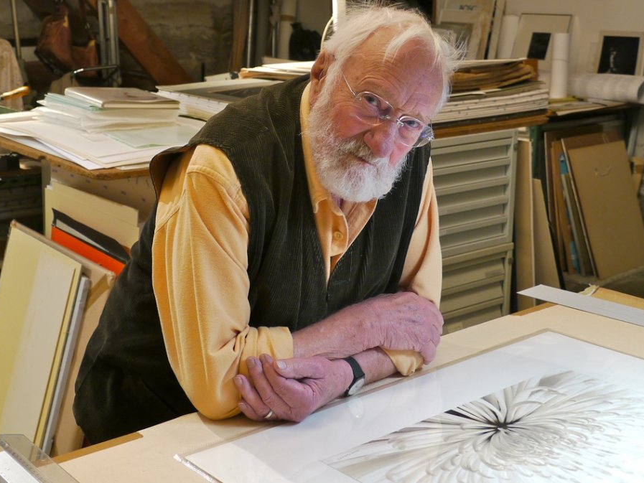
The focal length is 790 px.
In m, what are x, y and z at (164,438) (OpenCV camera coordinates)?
(-0.25, 0.31, 1.25)

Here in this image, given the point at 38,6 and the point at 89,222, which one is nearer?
the point at 89,222

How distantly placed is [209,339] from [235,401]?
12 cm

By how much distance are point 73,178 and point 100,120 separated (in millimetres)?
342

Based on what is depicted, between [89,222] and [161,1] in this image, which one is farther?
[161,1]

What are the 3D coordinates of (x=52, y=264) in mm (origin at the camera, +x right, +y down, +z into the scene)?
(-821, 70, 2432)

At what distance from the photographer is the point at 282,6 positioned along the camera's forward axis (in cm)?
522

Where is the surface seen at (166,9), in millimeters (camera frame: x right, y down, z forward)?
(-974, -1450, 4971)

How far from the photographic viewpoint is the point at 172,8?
500cm

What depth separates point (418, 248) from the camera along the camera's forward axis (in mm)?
1659

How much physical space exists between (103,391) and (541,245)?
6.58 ft

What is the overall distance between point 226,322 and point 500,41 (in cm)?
441

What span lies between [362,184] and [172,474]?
22.7 inches

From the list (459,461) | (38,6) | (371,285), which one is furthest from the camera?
(38,6)

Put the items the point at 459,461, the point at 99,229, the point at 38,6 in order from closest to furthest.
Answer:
the point at 459,461 < the point at 99,229 < the point at 38,6

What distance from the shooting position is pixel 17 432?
248 cm

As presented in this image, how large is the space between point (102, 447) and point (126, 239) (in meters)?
1.16

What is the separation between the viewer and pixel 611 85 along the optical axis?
452cm

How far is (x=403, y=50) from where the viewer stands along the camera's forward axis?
51.9 inches

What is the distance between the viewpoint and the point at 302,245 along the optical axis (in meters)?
1.41

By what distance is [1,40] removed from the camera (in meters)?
4.03

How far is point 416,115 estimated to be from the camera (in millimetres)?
1371

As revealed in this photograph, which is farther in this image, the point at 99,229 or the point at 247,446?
the point at 99,229
